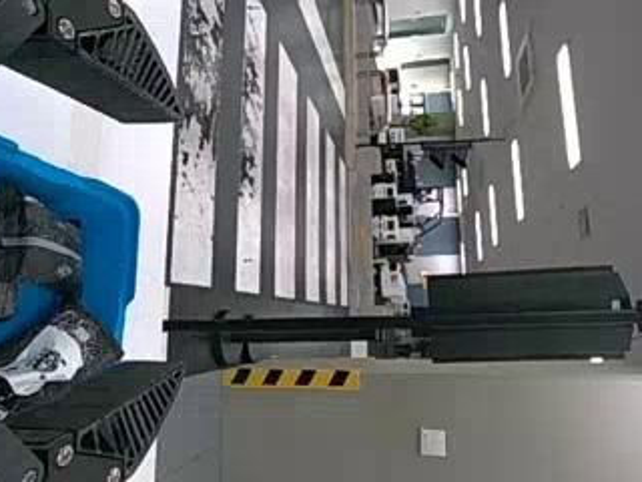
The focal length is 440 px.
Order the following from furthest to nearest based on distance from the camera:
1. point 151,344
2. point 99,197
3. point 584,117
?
point 584,117 → point 151,344 → point 99,197

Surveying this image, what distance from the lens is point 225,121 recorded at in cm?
271.8

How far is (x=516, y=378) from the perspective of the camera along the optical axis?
216.4 centimetres

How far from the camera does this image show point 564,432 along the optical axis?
205.4 cm

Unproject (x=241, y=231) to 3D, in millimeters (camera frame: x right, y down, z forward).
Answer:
(-518, -59, 2905)

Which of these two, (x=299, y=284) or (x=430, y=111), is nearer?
(x=299, y=284)

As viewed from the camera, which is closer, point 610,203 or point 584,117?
point 610,203

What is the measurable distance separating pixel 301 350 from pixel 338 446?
1.898 metres

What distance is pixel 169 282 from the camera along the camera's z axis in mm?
2063

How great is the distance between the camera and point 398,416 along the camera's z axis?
225.7cm

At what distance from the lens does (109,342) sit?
456mm

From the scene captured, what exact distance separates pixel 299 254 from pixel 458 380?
226.4cm

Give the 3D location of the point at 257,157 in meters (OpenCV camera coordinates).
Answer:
(-0.460, -0.613, 3.229)

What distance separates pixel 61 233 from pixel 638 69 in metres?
3.769

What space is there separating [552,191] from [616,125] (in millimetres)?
1780

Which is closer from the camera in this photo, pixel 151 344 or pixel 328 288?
pixel 151 344

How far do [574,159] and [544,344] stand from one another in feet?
10.896

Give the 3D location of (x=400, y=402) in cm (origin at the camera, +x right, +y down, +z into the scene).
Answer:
(41.8, 84.9, 226.8)

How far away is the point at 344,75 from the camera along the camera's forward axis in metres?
7.304

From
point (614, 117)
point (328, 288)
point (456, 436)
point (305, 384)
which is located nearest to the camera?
point (456, 436)

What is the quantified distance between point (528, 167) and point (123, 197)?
6.448 m

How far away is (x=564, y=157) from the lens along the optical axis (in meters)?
4.564

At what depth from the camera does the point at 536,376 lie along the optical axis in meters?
2.166
